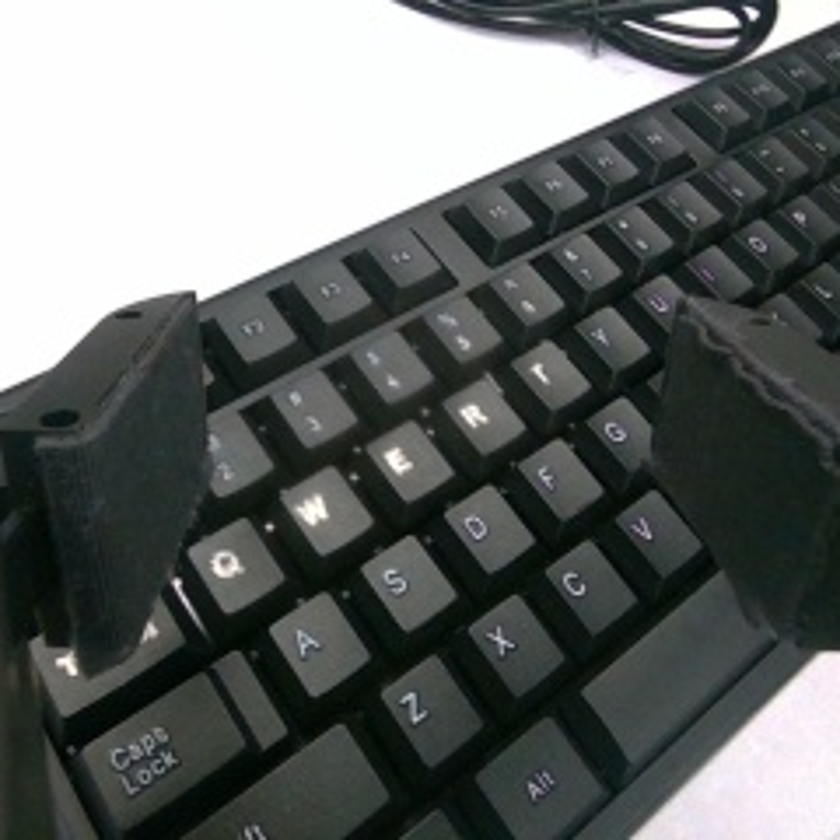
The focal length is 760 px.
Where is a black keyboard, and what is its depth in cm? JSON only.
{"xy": [449, 656], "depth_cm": 13.3}
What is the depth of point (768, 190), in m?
0.199
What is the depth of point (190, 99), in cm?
21.5
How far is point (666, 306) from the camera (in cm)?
17.4
